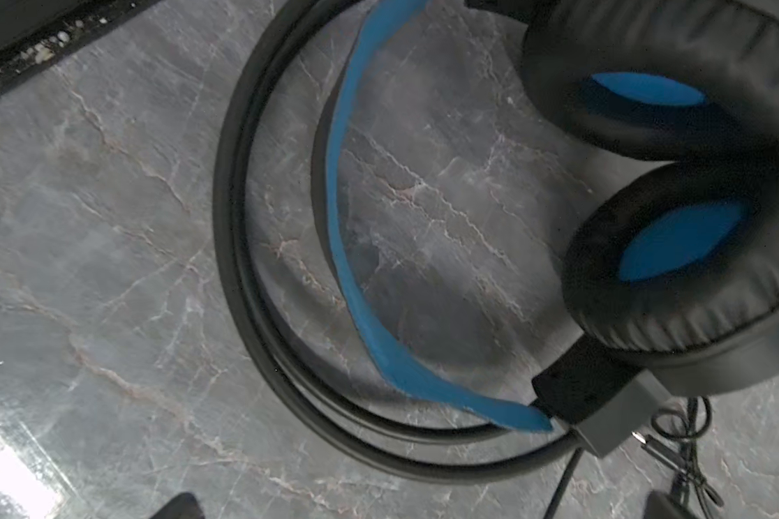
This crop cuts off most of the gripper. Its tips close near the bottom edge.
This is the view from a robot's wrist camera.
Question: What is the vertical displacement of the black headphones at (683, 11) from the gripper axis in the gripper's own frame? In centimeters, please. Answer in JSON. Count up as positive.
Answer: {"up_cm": 8.4}

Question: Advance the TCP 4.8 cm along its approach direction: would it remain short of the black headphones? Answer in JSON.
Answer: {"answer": true}

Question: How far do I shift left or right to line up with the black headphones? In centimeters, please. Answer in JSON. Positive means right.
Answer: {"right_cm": 7.8}

